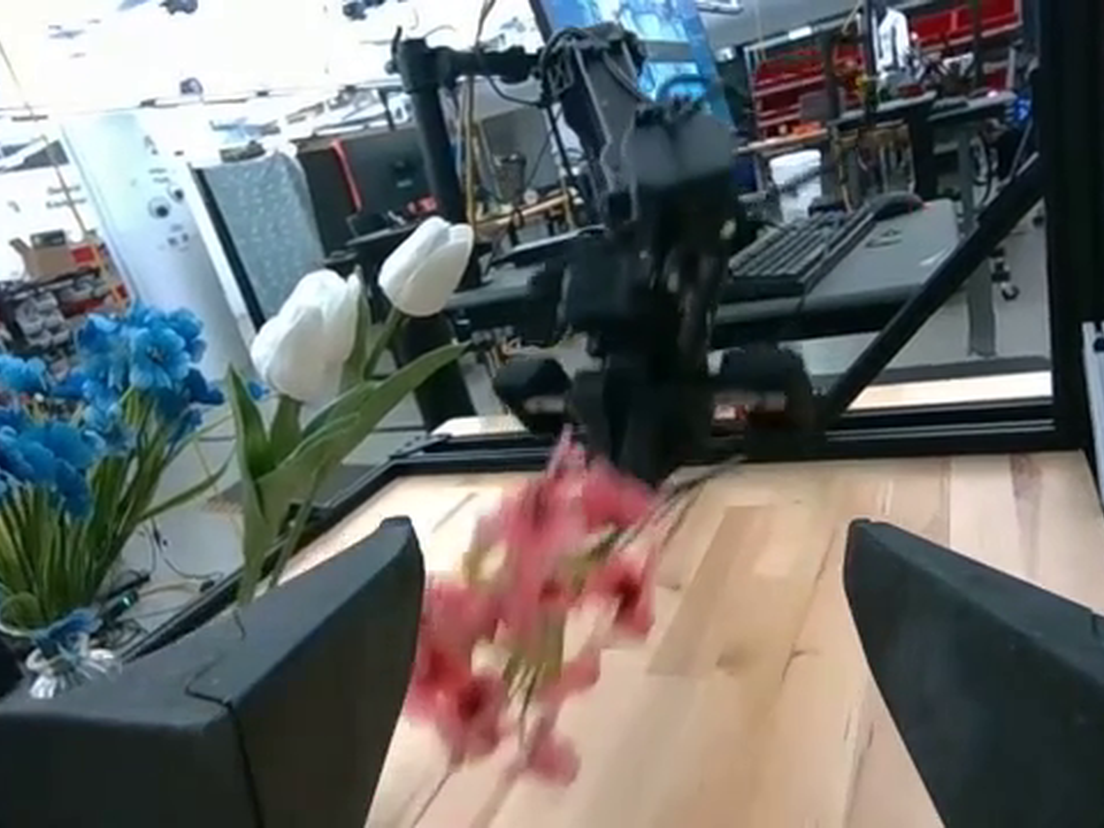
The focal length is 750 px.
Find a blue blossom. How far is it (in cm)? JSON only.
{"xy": [157, 359], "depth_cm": 41.7}
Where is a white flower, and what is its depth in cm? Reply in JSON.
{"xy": [422, 267], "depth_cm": 33.6}
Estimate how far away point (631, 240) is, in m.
0.401
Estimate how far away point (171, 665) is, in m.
0.064
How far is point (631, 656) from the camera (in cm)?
50.2
